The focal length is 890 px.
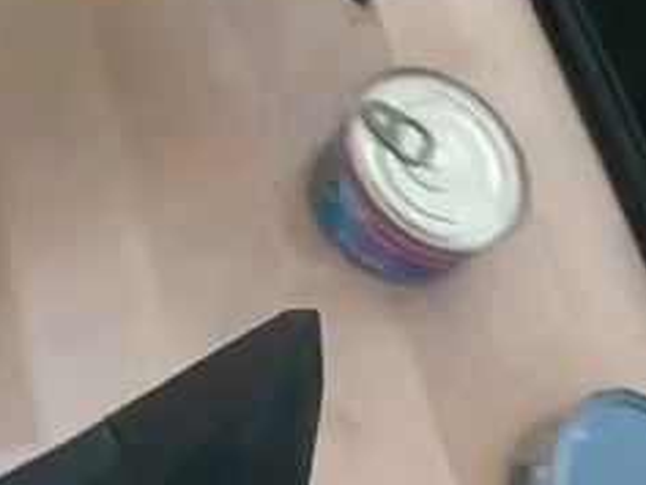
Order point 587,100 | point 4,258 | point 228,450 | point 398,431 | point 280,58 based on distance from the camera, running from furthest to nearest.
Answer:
point 587,100, point 280,58, point 398,431, point 4,258, point 228,450

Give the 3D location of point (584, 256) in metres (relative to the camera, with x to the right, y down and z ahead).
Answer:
(0.130, 0.007, 0.427)

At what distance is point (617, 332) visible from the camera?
1.360ft

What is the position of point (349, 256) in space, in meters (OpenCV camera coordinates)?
(0.012, 0.005, 0.364)

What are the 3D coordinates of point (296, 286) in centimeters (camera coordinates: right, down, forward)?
(-0.8, 1.7, 35.2)

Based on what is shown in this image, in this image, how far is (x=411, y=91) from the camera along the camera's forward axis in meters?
0.36

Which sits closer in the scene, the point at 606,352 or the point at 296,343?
the point at 296,343

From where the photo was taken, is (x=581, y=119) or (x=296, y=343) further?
(x=581, y=119)

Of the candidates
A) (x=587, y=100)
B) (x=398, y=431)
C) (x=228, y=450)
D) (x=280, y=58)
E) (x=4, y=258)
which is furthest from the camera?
(x=587, y=100)

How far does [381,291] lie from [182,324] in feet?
0.28

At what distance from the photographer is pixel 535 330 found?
39.3 cm

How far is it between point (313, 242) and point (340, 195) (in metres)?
0.03

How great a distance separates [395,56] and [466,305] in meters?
0.13

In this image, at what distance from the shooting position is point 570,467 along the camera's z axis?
327 millimetres

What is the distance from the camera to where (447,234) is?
0.34 meters

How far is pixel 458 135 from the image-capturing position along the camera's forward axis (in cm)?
36.4

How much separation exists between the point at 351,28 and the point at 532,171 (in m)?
0.11

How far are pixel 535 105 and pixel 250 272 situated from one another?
19.7 cm

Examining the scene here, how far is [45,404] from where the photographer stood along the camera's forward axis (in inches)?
11.73

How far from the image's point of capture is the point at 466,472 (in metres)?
0.35

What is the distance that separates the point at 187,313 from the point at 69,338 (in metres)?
0.04

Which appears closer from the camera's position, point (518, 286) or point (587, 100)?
point (518, 286)

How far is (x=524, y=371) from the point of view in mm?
380
